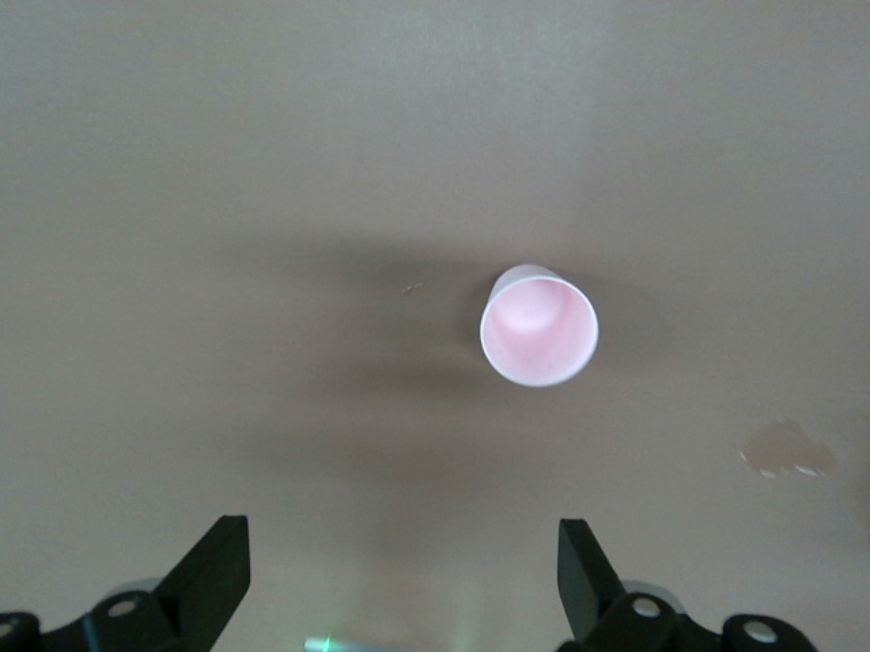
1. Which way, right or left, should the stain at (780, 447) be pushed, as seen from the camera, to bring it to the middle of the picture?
left
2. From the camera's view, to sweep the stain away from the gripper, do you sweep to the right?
yes
